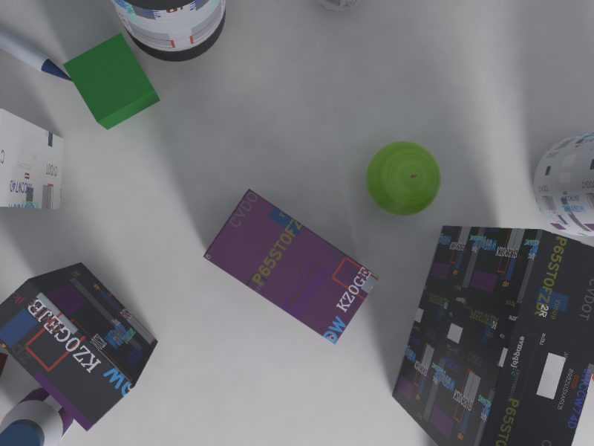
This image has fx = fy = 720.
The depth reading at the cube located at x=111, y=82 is 22.2 inches.
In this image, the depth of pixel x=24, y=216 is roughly 24.0 inches.
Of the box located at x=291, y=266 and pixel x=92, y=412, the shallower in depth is pixel x=92, y=412.
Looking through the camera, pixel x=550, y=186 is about 24.2 inches away.
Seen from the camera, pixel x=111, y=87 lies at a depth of 22.2 inches.
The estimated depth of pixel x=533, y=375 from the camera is 17.5 inches.
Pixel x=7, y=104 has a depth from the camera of 23.9 inches.
